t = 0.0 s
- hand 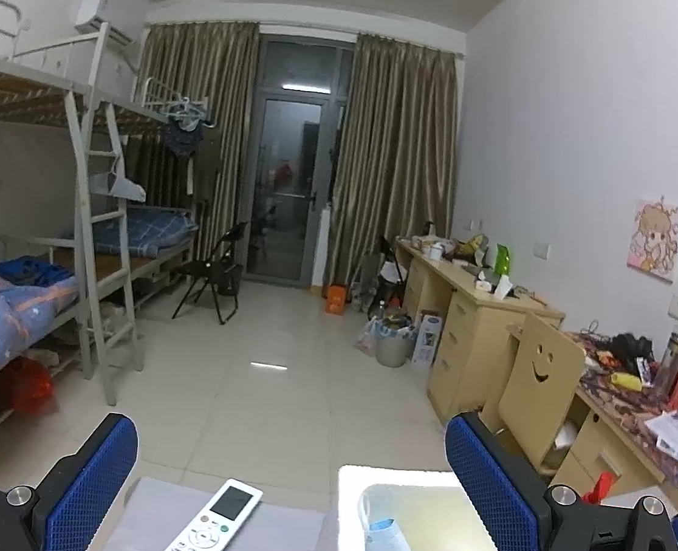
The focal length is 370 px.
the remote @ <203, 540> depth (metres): 0.30
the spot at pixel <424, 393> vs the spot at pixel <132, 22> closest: spot at pixel <424, 393>
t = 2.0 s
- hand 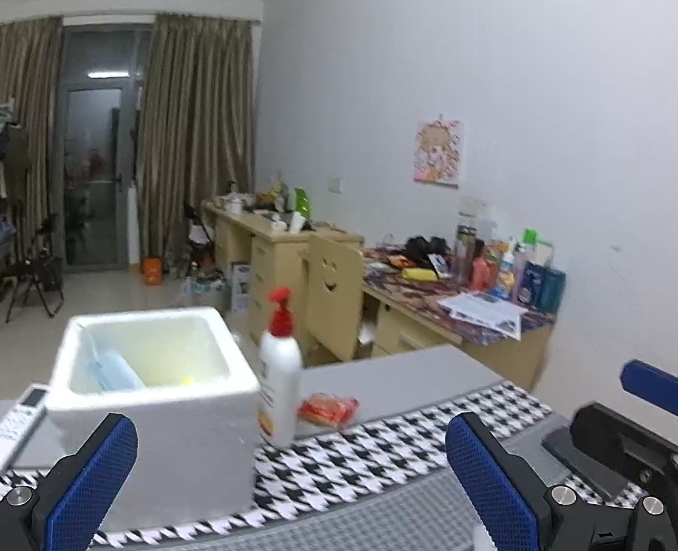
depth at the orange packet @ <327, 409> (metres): 0.49
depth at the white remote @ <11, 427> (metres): 0.31
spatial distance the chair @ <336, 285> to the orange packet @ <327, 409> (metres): 0.87
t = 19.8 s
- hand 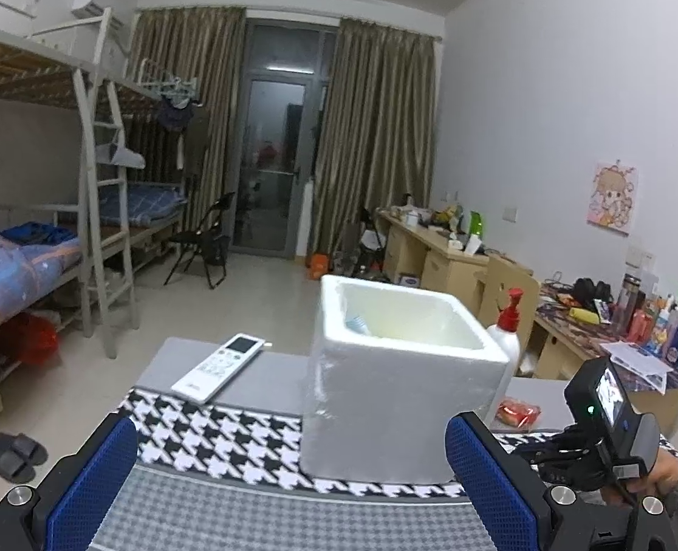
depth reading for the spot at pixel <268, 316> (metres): 2.58
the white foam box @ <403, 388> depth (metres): 0.31
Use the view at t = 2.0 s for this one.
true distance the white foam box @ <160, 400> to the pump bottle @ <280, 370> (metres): 0.17
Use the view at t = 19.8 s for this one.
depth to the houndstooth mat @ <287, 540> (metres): 0.26
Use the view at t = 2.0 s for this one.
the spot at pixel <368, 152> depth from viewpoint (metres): 2.13
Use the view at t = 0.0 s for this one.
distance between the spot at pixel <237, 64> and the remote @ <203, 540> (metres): 3.88
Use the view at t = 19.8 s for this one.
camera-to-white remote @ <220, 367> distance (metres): 0.48
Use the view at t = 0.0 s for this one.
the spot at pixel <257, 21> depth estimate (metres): 3.16
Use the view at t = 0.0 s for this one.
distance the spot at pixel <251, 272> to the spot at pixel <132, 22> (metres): 3.09
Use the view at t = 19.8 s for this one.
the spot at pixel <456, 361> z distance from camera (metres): 0.31
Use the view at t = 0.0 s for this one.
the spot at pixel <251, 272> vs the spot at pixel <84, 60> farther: spot at pixel <251, 272>
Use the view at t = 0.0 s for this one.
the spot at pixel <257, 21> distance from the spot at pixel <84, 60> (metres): 1.77
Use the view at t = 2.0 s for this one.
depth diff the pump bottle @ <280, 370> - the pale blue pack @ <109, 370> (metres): 0.07
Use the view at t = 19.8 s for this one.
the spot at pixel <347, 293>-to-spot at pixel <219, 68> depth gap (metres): 2.86
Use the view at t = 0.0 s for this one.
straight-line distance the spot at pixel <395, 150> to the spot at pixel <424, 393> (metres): 2.40
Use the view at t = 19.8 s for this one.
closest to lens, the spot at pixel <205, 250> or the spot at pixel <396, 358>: spot at pixel <396, 358>
